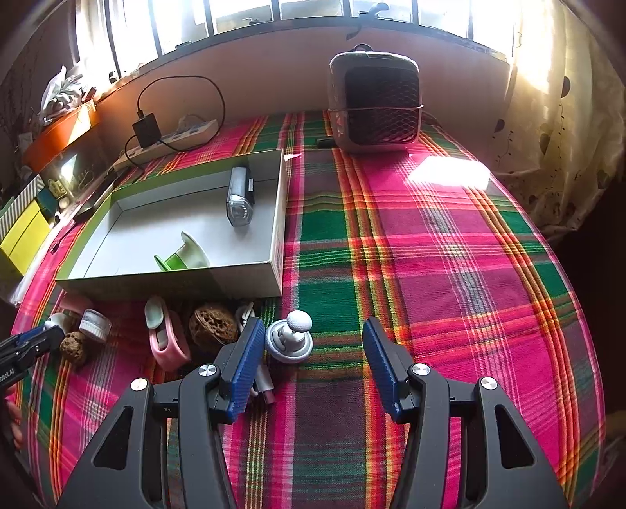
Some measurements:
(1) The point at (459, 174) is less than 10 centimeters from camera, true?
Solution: No.
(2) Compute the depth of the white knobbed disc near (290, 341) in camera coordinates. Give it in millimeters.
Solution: 117 millimeters.
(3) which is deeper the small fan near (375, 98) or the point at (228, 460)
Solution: The small fan near (375, 98).
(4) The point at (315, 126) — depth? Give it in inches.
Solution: 14.4 inches.
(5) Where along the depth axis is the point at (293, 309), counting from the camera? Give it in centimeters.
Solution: 14.9 centimeters.
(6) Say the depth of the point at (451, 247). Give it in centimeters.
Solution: 17.0 centimeters.
